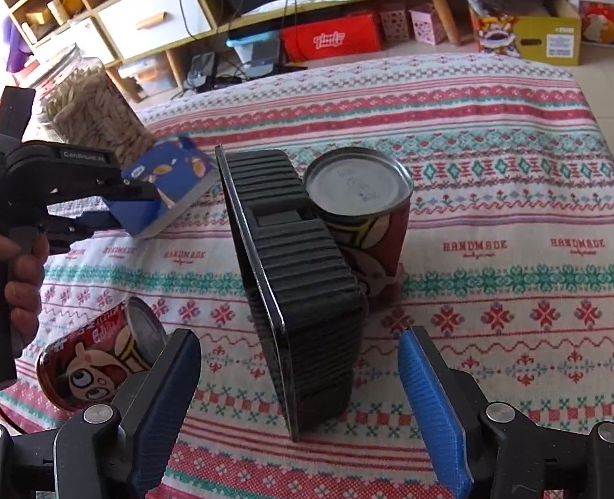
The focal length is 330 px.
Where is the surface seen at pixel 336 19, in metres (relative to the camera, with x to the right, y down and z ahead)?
(0.088, -0.648, 0.933)

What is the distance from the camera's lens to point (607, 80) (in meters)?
0.70

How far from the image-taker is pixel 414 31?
0.97 metres

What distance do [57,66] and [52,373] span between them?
0.30m

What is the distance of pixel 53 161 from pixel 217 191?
0.16 metres

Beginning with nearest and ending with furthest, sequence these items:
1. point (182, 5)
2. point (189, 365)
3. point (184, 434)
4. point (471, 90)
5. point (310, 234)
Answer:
point (189, 365)
point (310, 234)
point (184, 434)
point (471, 90)
point (182, 5)

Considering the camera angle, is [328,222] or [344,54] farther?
[344,54]

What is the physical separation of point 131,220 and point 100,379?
0.512 ft

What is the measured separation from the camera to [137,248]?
1.041 feet

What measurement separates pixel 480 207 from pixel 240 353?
0.602ft

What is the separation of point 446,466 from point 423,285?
0.509 ft

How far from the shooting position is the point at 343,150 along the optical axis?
0.18m

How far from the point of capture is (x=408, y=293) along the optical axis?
217 millimetres

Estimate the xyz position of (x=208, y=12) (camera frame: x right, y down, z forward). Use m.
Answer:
(-0.277, -0.665, 0.896)

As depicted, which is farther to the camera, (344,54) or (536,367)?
(344,54)

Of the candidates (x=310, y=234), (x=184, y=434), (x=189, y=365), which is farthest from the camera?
(x=184, y=434)

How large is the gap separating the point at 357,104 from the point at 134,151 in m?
0.25

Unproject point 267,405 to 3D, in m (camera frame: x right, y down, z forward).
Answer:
(-0.022, 0.089, 0.204)

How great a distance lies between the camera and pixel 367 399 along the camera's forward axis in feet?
0.62

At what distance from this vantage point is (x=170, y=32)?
0.94 m

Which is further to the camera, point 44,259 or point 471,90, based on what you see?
point 471,90

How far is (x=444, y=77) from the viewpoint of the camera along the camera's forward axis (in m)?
0.33

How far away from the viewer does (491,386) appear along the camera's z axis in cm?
17.1
